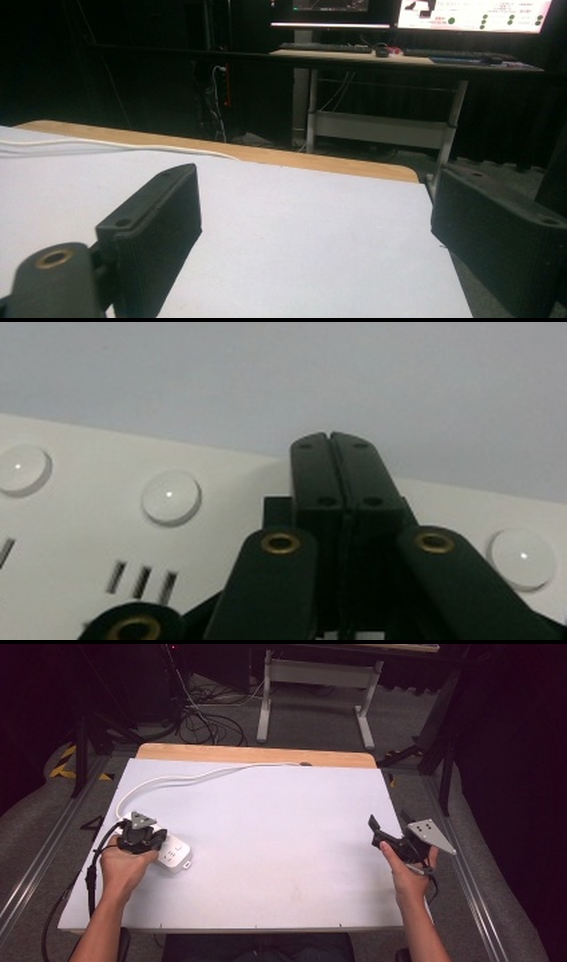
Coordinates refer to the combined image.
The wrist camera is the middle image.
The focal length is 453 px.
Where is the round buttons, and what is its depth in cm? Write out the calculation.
Position in the image: (171, 497)
Endpoints: (142, 500), (200, 500)
Size in the image = 200 - 142 = 58 px
True size ≈ 1.5 cm
Distance from the camera = focal length * true size / size in the image = 453 * 1.5 / 58 = 11.7 cm
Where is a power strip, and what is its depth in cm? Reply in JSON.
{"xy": [13, 557], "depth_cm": 10.8}
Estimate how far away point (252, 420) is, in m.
0.163
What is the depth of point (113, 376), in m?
0.175
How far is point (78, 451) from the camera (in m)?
0.122
